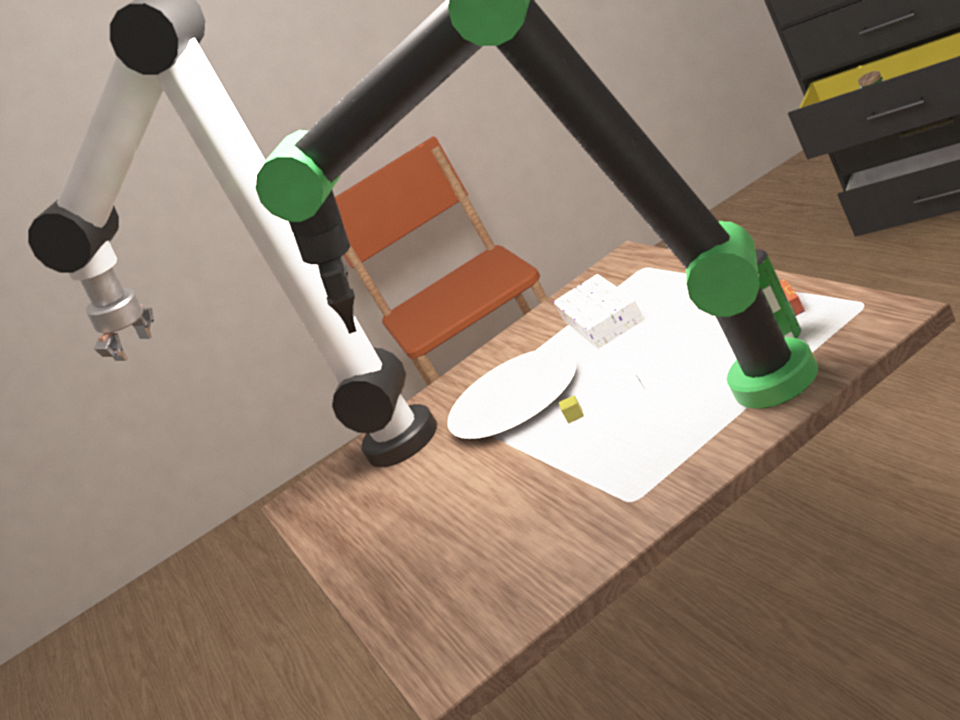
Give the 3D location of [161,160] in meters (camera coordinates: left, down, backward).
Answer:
(1.006, -0.630, -3.699)

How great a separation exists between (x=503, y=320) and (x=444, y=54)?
2814mm

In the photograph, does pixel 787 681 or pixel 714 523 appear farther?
pixel 714 523

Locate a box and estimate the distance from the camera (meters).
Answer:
(599, 311), 1.919 meters

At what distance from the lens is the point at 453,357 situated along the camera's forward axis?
415.7cm

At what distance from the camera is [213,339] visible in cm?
390.5

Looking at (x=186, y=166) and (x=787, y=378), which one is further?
(x=186, y=166)

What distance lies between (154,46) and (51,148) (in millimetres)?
2165

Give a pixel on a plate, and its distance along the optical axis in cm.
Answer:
(512, 393), 191.4 cm

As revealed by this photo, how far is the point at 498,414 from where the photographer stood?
6.151 ft

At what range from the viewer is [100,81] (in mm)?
3586

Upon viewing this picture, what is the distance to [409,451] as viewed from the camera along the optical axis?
1.905 meters

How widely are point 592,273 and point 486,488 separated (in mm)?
624

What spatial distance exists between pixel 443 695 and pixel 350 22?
2.826 metres

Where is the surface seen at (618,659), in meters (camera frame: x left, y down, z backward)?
(-0.293, 0.633, -2.477)

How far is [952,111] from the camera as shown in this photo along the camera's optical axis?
3.057 meters

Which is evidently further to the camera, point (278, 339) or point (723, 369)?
point (278, 339)

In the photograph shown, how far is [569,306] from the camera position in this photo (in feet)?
6.551

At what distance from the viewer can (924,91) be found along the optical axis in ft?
10.027
